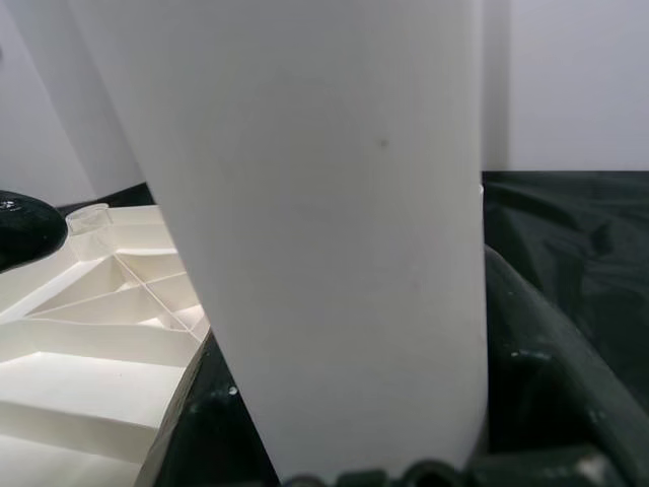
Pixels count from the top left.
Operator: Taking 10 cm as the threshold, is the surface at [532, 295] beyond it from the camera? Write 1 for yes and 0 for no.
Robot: 0
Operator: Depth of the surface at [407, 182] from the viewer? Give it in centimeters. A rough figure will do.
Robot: 6 cm
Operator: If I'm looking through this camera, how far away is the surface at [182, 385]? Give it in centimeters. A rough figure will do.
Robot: 7 cm
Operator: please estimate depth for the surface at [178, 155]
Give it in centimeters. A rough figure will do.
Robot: 6 cm
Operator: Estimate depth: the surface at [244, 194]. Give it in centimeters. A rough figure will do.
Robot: 6 cm
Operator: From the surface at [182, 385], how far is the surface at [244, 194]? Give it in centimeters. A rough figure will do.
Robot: 3 cm
